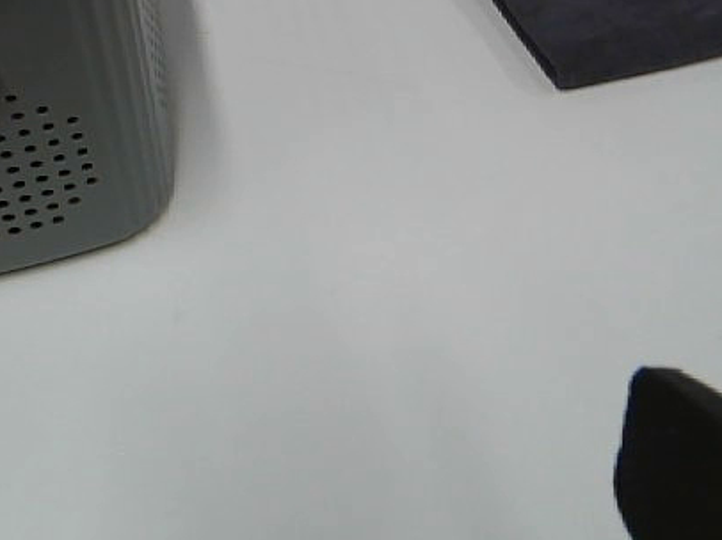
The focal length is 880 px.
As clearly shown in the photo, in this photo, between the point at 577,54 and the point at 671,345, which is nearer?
the point at 671,345

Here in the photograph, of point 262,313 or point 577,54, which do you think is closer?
point 262,313

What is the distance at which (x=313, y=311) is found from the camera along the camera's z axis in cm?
41.3

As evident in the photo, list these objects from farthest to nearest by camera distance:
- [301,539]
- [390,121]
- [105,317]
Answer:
[390,121] → [105,317] → [301,539]

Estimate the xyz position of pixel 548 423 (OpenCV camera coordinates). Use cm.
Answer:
(7.8, 6.4, 38.5)

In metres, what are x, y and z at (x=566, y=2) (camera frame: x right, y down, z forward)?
(0.121, -0.158, 0.523)

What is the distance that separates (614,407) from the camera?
38.7cm

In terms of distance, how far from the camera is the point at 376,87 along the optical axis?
0.501 m

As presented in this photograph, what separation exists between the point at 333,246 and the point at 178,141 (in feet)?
0.367

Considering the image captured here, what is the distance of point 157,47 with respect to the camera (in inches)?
17.58

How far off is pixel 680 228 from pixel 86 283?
29.1cm

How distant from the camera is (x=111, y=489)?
1.186ft

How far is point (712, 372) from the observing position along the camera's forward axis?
398 mm

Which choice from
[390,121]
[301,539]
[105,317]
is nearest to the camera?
[301,539]

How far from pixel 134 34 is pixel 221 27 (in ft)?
0.650

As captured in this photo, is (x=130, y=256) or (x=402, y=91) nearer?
(x=130, y=256)

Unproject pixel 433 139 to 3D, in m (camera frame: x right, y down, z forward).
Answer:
(0.039, -0.071, 0.479)

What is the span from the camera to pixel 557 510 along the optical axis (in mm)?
364

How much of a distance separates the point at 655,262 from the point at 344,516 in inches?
7.60

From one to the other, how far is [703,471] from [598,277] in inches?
12.96

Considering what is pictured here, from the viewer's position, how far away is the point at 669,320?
41.6 centimetres

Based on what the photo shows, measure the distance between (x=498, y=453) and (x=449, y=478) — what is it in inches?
0.93

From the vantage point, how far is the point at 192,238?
437 mm
